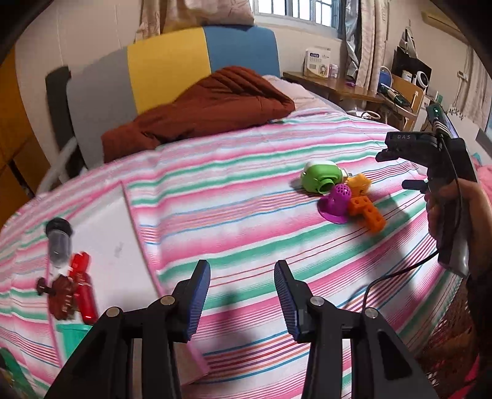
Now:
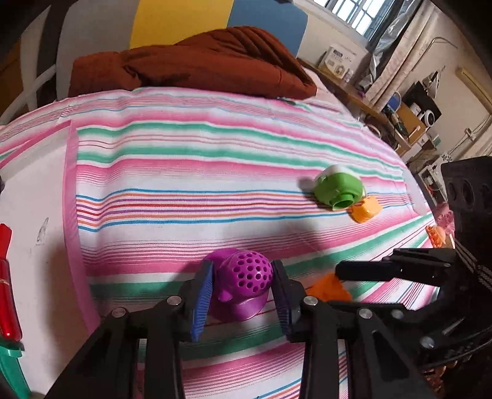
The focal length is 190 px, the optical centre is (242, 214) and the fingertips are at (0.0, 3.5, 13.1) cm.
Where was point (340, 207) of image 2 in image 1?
[325, 191]
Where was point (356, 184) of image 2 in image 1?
[332, 169]
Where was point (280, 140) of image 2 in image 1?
[274, 156]
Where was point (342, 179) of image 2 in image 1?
[317, 169]
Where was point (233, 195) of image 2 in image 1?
[242, 203]
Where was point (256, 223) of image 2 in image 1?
[259, 216]
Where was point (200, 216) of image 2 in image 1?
[222, 220]
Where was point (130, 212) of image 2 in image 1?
[178, 227]
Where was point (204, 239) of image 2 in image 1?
[227, 232]
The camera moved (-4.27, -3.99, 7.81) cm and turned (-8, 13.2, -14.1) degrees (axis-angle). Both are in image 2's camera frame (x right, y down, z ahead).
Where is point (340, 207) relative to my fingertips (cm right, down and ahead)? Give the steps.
Same point in image 1: (325, 191)
Lens distortion: small
Without the rotation = (325, 191) rotated by (8, -13.2, 14.1) degrees = (284, 181)
Shift in x = 284 - 340 = -56 px
Pixels from centre = 284 - 242 = 42 px
Depth = (focal length × move right - pixels from centre × move ahead) / shift = (190 × (-4.27) - 42 × 7.81) / (-56) = (-811.3 - 328.02) / (-56) = -1139.32 / (-56) = 20.3 cm
Right of the camera ≈ 11.6 cm
Down from the camera ≈ -0.8 cm
Offset = (right, down, depth) - fingertips = (11.6, -0.8, 20.3) - (0.0, 3.5, 13.1) = (11.6, -4.3, 7.2) cm
Between the fingers? no
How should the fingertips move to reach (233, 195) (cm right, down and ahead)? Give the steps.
Same point in image 1: (242, 203)
Lens distortion: small
Without the rotation = (242, 203) rotated by (8, -13.2, 14.1) degrees = (204, 170)
Shift in x = 204 - 233 = -29 px
Pixels from centre = 204 - 242 = -38 px
Depth = (focal length × move right - pixels from centre × move ahead) / shift = (190 × (-4.27) - (-38) × 7.81) / (-29) = (-811.3 - (-296.78)) / (-29) = -514.52 / (-29) = 17.7 cm
Right of the camera = (x - centre x) × depth / focal length = (233 - 242) × 17.7 / 190 = -0.8 cm
Down from the camera = (y - centre y) × depth / focal length = (195 - 214) × 17.7 / 190 = -1.8 cm
Offset = (right, down, depth) - fingertips = (-0.8, -1.8, 17.7) - (0.0, 3.5, 13.1) = (-0.8, -5.3, 4.6) cm
Between the fingers? no
